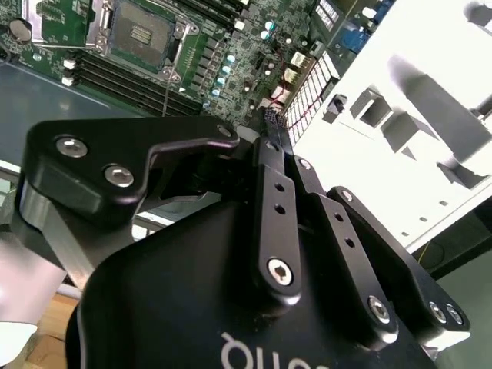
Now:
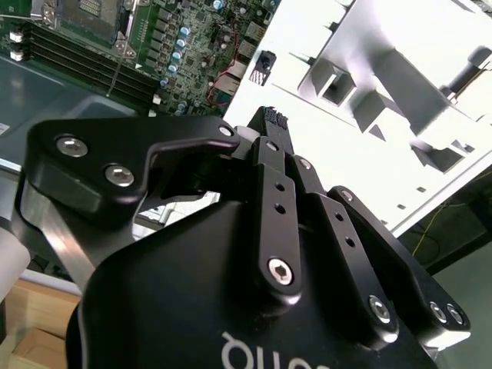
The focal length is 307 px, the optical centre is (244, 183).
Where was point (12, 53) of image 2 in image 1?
[64, 78]
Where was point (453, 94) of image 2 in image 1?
[481, 116]
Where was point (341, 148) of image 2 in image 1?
[370, 165]
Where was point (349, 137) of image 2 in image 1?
[378, 155]
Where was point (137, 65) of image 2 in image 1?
[180, 89]
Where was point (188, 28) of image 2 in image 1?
[234, 55]
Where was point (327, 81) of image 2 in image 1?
[366, 106]
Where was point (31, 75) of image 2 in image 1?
[79, 98]
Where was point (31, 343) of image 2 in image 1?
[44, 350]
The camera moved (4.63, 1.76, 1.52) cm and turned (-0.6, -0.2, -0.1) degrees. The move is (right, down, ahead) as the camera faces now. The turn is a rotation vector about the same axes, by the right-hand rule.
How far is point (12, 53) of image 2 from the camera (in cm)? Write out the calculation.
In image 1: (64, 78)
Lens distortion: small
With the camera's turn undone = (64, 78) rotated by (0.6, 0.2, 0.1) degrees = (65, 74)
Shift in x = 65 - 12 = 53 px
Pixels from centre = 65 - 244 = -179 px
Depth = (focal length * move right - pixels from centre * move ahead) / shift = (307 * 4.63 - (-179) * 1.52) / 53 = (1421.41 - (-272.08)) / 53 = 1693.49 / 53 = 32.0 cm
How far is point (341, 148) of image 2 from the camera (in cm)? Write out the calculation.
In image 1: (370, 165)
Lens distortion: small
With the camera's turn undone = (370, 165) rotated by (0.6, 0.2, 0.1) degrees = (371, 162)
Shift in x = 371 - 341 = 30 px
Pixels from centre = 371 - 244 = 127 px
Depth = (focal length * move right - pixels from centre * move ahead) / shift = (307 * 4.63 - 127 * 1.52) / 30 = (1421.41 - 193.04) / 30 = 1228.37 / 30 = 40.9 cm
